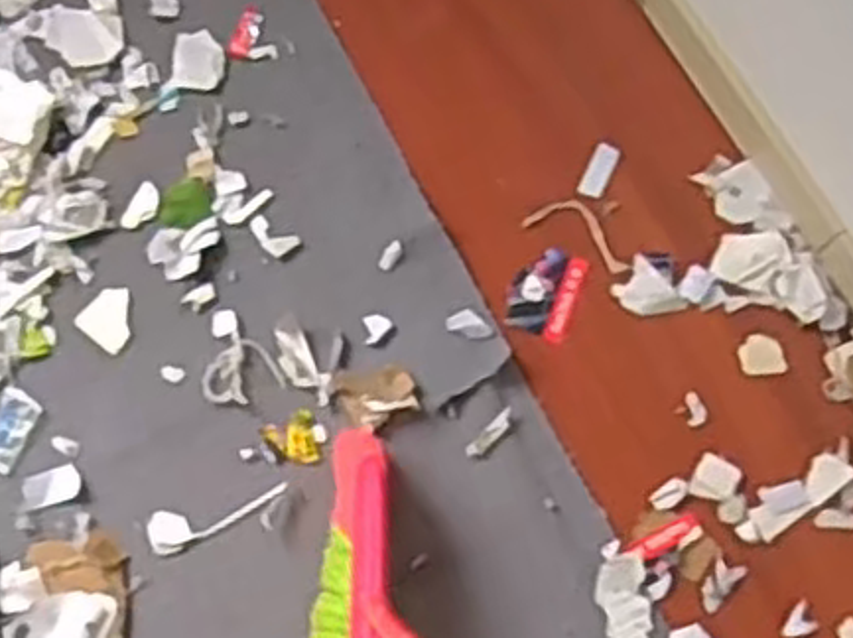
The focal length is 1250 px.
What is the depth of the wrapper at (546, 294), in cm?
145.0
